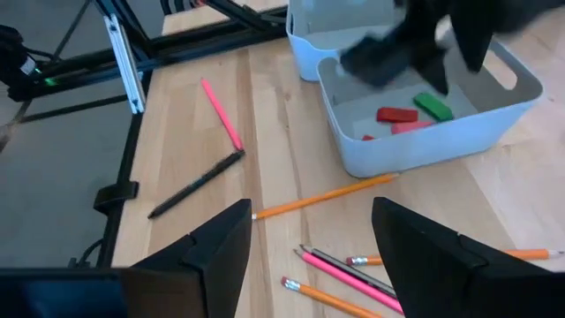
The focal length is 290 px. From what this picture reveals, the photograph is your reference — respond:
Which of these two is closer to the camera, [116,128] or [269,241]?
[269,241]

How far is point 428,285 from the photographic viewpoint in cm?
7.1

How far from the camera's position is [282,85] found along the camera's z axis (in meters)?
0.444

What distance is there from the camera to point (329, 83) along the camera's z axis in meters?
0.364

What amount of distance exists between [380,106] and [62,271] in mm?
393

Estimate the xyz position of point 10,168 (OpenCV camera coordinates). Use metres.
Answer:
(-1.615, 0.044, 1.672)

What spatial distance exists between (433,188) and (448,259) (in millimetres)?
276

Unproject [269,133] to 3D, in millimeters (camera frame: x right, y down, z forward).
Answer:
(-19, -37, 393)

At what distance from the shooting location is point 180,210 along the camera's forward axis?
0.349m

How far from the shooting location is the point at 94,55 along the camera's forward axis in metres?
0.548

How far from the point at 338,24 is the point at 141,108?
1.173 ft

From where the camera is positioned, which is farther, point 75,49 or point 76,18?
point 76,18

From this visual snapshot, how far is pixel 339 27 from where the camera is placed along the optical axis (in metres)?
0.487

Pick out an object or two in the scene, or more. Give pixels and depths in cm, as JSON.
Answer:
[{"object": "pencils", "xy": [340, 276], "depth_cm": 27.3}]

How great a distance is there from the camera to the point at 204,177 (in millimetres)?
367

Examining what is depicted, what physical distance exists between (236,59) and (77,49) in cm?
252.9

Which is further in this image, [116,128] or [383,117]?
[116,128]

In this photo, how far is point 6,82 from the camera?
0.513 metres
